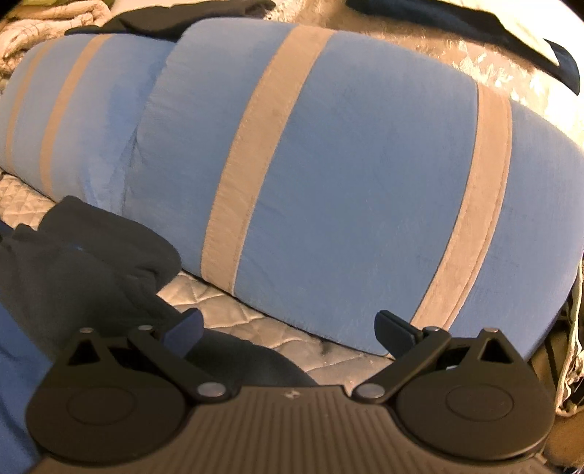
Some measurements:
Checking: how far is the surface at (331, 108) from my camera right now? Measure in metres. 0.214 m
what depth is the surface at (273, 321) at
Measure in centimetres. 28.8 cm
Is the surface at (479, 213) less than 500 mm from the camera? Yes
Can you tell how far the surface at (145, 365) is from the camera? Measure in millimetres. 70 mm
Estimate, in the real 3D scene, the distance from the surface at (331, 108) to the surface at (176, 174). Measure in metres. 0.165 m
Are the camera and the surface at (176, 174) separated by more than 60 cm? No
